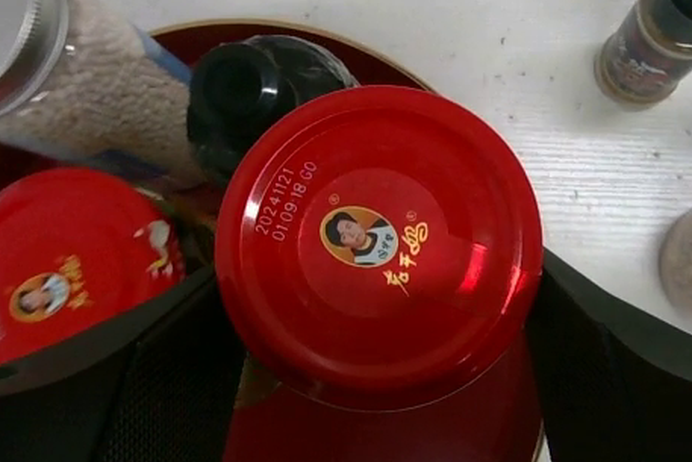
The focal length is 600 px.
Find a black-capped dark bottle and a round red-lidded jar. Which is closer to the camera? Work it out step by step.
Black-capped dark bottle: at (246, 93), depth ≈ 15.6 cm
Round red-lidded jar: at (374, 223), depth ≈ 11.8 cm
Depths: 11.8 < 15.6
Answer: round red-lidded jar
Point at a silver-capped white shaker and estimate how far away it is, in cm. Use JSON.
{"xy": [11, 38], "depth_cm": 15.5}
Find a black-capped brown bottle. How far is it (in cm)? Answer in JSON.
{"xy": [691, 9], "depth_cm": 19.7}
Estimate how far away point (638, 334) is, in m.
0.09
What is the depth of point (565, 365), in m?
0.10
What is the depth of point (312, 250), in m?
0.12
